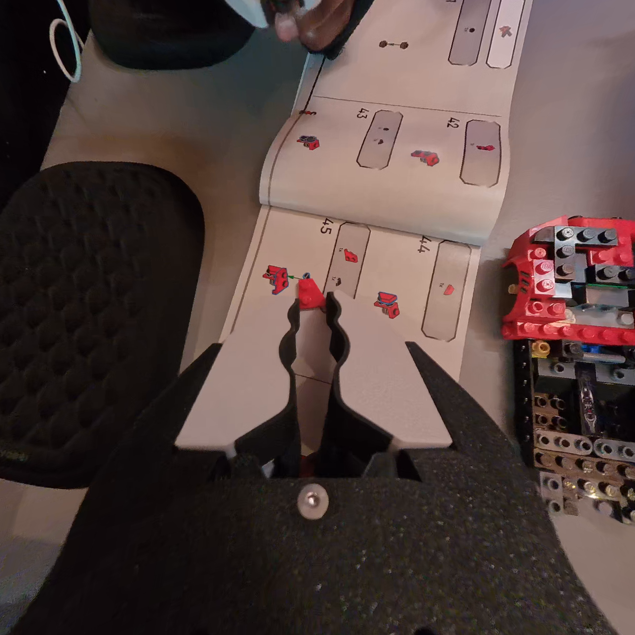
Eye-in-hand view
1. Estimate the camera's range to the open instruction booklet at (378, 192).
14.4 cm
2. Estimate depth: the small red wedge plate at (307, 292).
14.6 cm
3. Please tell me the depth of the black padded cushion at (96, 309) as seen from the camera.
14.1 cm
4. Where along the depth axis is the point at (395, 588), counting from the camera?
4.0 cm
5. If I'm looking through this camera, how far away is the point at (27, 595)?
13.5 cm
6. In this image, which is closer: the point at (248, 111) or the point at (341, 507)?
the point at (341, 507)
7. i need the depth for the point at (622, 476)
11.2 cm
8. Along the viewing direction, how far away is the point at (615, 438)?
12.0 cm
